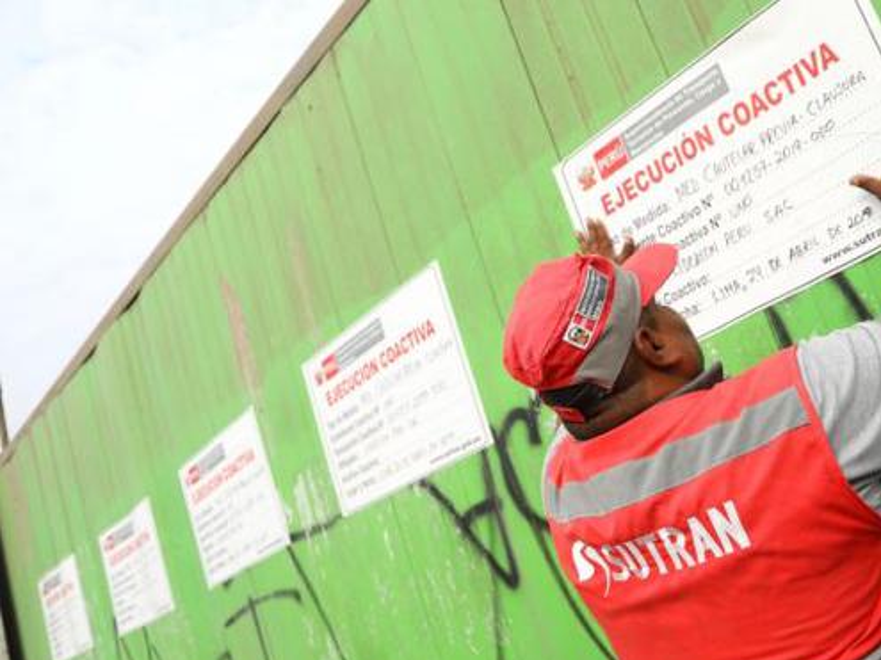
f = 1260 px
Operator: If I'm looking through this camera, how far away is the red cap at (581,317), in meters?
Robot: It's about 1.408 m away.
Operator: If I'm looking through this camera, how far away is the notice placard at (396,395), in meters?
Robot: It's about 2.503 m away.
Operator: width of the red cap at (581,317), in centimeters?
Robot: I'd say 15.2 cm.
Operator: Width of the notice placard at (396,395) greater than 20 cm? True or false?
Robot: True
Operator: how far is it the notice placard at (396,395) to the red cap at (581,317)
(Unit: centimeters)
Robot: I'd say 115.7 cm.
